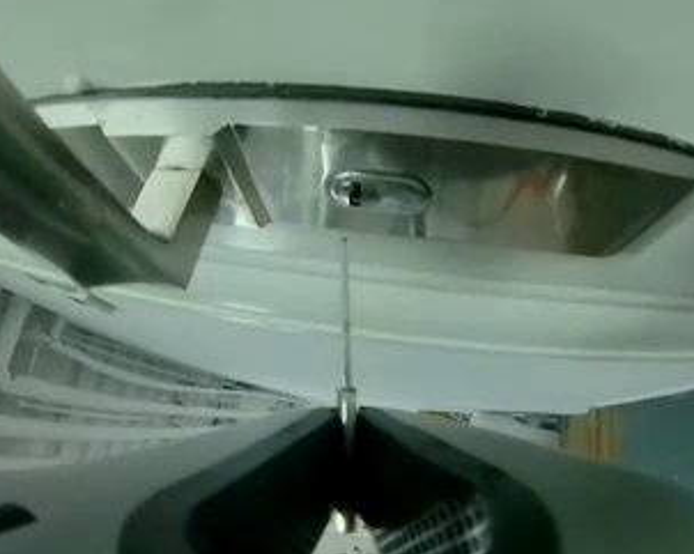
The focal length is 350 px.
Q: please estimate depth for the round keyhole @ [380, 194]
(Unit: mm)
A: 126
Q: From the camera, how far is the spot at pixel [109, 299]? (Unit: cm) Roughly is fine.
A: 54
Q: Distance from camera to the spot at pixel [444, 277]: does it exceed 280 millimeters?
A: No.
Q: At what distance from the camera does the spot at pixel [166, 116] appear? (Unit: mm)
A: 105
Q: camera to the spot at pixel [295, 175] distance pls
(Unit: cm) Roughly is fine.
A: 12
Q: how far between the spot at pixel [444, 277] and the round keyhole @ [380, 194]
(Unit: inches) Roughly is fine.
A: 4
